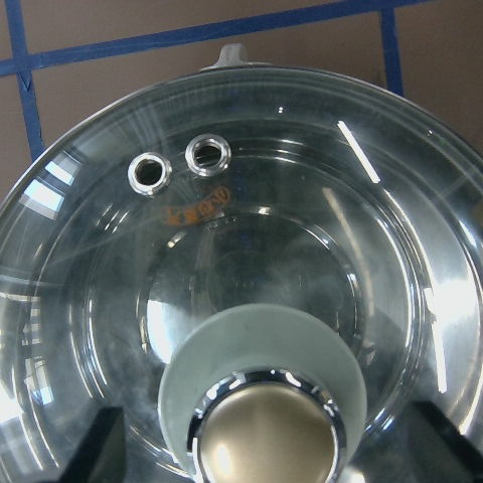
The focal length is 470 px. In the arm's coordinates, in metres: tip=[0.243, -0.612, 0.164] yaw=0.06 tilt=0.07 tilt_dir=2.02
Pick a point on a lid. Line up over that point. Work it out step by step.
Lid: pixel (298, 188)
Spot straight below the gripper: (263, 413)
Error right in the image ≈ 0.026 m
Error up in the image ≈ 0.085 m
Image right, in the arm's axes = (cos(yaw), sin(yaw)) = (cos(0.06), sin(0.06)) = (0.998, 0.060)
Image up, in the arm's axes = (-sin(yaw), cos(yaw)) = (-0.060, 0.998)
Move = error right × image right + error up × image up = 0.026 × (0.998, 0.060) + 0.085 × (-0.060, 0.998) = (0.021, 0.086) m
New position = tip + move = (0.243, -0.612) + (0.021, 0.086) = (0.264, -0.526) m
Length of the move = √(0.021² + 0.086²) = 0.089 m
Already lined up (within 0.02 m)? 0.089 ≥ 0.02, so no
